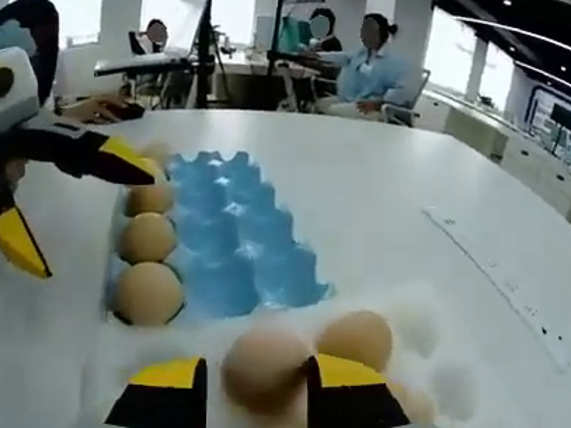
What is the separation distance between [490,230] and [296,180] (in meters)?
0.313

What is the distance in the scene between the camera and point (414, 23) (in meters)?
3.334

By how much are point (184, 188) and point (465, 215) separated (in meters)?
0.404

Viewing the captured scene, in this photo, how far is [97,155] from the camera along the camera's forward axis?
0.174m

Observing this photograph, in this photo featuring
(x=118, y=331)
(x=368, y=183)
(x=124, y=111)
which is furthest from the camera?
(x=124, y=111)

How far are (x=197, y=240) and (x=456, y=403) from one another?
0.211 metres

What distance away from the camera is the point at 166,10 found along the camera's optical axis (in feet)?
10.716

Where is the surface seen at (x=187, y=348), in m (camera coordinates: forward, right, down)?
(0.135, -0.050, 0.070)

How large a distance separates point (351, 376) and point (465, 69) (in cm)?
669.1

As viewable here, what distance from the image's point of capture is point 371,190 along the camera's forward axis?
0.410 m

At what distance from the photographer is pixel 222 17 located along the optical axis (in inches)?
138.14

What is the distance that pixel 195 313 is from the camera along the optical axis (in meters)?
0.156

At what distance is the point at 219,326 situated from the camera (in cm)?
15.1

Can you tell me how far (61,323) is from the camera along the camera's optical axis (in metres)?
0.152

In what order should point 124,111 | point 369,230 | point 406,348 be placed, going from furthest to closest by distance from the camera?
point 124,111 → point 369,230 → point 406,348

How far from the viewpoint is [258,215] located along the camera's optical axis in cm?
25.8

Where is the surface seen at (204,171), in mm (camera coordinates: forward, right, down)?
(306, -87, -46)

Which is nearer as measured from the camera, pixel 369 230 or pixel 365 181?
pixel 369 230

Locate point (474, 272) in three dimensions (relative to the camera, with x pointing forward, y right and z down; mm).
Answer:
(285, 220, 66)

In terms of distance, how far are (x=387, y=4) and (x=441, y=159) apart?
392.9 centimetres

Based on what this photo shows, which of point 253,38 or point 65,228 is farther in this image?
point 253,38

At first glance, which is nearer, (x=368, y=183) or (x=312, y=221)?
(x=312, y=221)

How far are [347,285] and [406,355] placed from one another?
9.6 cm
